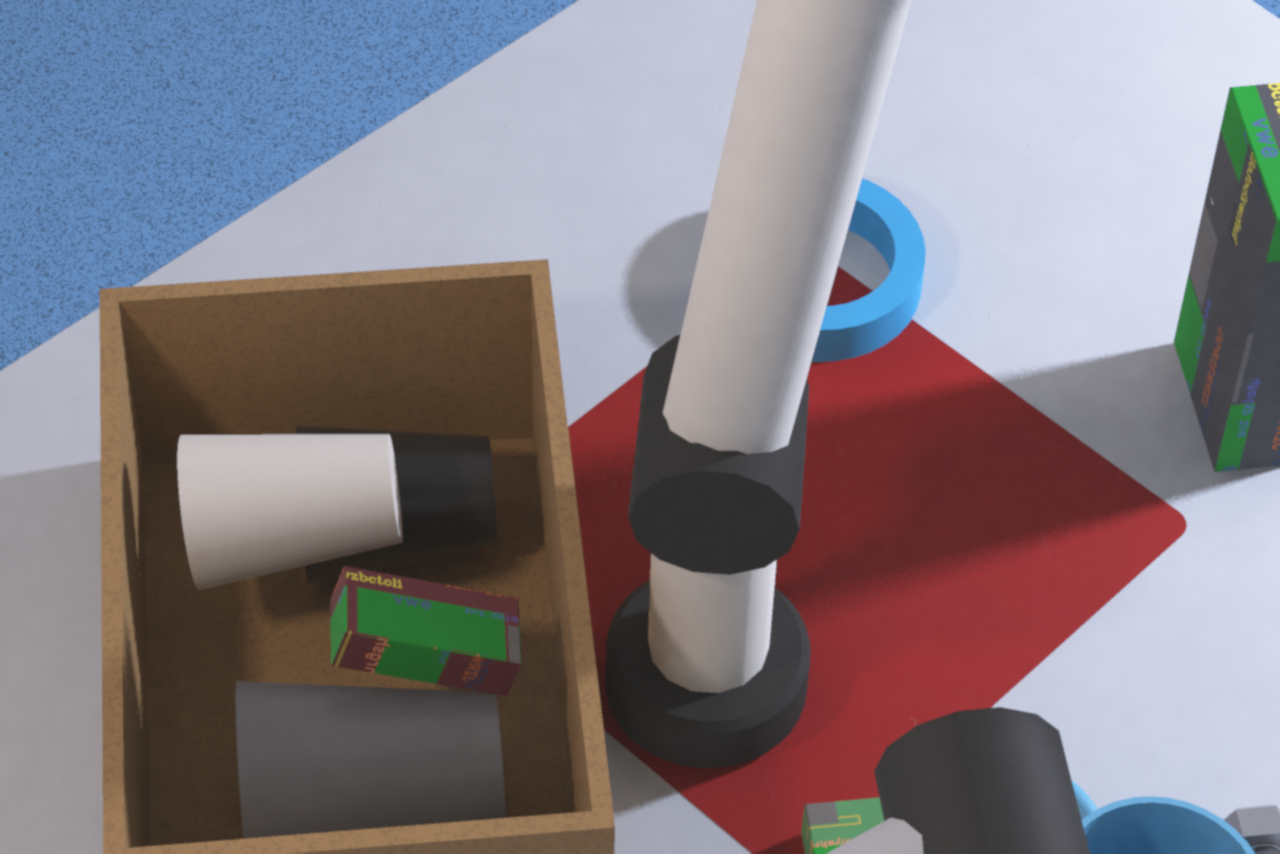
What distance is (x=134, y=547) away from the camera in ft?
4.87

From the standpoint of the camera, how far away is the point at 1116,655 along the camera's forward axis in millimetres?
1527

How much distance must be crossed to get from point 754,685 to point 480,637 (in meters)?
0.13

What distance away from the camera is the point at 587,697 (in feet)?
4.47

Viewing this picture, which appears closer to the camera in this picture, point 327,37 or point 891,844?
point 891,844

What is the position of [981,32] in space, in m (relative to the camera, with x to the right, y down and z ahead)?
(0.180, -0.208, 1.777)

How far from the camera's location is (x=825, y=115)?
1.18 m

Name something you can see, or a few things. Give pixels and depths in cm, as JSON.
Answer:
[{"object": "box", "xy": [425, 631], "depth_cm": 140.4}]

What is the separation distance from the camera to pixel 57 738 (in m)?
1.49

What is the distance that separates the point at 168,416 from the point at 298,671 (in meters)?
0.14

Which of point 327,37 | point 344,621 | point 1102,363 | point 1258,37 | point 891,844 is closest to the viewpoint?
point 891,844

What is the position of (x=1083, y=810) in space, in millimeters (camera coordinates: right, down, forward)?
(183, 158, 1388)

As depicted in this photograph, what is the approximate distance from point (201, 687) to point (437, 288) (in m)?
0.21

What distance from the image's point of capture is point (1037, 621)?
5.044 feet

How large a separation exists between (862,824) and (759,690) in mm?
76

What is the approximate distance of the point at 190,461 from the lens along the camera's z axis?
1434 mm

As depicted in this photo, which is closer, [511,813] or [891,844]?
[891,844]

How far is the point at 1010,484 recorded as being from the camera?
158.7cm
